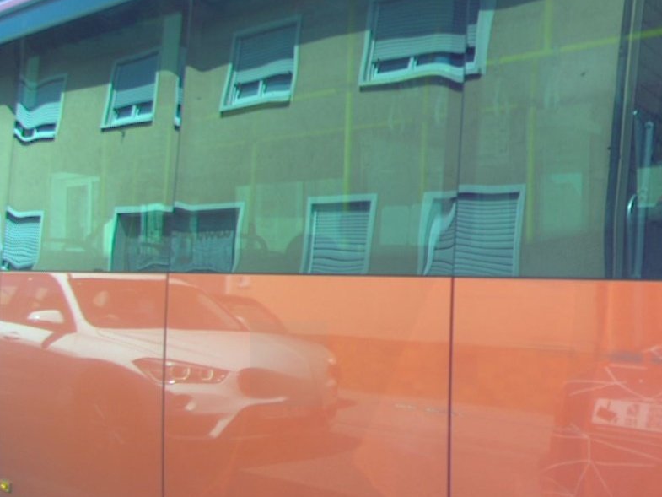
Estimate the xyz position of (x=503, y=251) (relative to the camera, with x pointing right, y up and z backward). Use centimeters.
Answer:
(49, -1, -235)

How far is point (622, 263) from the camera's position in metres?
2.09

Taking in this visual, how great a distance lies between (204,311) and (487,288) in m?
1.37

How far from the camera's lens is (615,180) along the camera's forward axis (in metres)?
2.19

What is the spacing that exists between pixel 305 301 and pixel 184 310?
27.3 inches

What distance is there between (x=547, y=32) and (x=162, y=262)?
1.90 m

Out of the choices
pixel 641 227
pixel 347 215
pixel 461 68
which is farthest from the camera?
pixel 461 68

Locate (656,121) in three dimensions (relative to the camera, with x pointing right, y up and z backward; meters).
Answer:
(0.81, 0.31, -1.99)

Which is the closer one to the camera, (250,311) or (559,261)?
(559,261)

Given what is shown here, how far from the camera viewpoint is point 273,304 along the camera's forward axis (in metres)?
3.08

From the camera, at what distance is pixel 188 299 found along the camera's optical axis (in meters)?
3.47

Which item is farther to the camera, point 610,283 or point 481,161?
point 481,161

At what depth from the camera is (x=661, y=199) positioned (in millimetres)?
2011

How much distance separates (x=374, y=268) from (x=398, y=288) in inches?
4.3

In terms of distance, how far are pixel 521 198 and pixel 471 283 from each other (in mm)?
282

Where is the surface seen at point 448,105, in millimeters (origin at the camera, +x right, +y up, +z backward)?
(760, 900, -5435)

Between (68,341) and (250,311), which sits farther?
(68,341)

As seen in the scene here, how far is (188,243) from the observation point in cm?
348

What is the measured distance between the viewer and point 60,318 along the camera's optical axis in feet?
13.8

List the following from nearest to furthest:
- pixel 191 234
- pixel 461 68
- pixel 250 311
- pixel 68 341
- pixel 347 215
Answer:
pixel 347 215 → pixel 250 311 → pixel 191 234 → pixel 68 341 → pixel 461 68

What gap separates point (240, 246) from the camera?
3253 millimetres

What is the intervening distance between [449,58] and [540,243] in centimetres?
322

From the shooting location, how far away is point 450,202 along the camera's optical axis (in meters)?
2.51
